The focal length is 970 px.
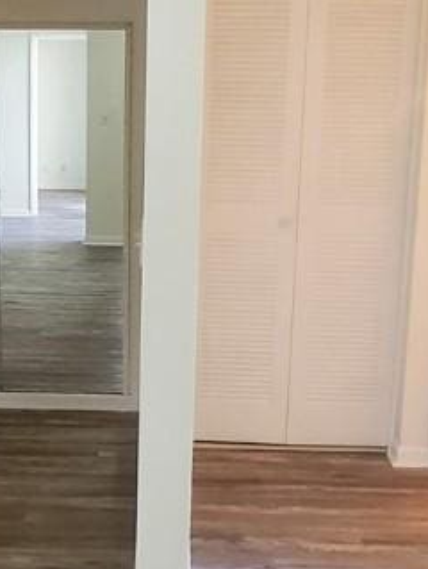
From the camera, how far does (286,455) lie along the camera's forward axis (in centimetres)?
451

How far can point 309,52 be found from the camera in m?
4.29

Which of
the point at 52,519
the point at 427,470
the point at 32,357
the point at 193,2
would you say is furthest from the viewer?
the point at 32,357

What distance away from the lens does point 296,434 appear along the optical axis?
459 centimetres

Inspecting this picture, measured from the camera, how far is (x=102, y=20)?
15.9 ft

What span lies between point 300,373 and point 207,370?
429mm

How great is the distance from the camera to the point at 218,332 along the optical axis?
448cm

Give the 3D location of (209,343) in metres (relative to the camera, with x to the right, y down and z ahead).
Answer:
(-0.02, 0.27, 4.49)

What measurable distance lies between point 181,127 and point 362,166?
7.34 ft

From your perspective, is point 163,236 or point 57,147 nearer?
point 163,236

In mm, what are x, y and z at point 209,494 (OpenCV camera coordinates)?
(-20, 883, 4047)

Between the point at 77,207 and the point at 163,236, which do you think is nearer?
the point at 163,236

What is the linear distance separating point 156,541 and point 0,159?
3.02 m

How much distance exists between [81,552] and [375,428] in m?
1.68

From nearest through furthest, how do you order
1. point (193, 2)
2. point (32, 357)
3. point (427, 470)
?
point (193, 2) < point (427, 470) < point (32, 357)

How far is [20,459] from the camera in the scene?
436 centimetres

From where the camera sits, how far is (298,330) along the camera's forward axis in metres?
4.50

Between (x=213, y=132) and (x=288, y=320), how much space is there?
35.9 inches

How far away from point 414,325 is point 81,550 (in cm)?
179

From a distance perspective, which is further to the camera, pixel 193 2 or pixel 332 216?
pixel 332 216

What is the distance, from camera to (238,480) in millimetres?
4206

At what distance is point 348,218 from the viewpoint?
4431mm

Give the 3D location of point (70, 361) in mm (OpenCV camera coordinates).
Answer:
(-786, 421, 5248)
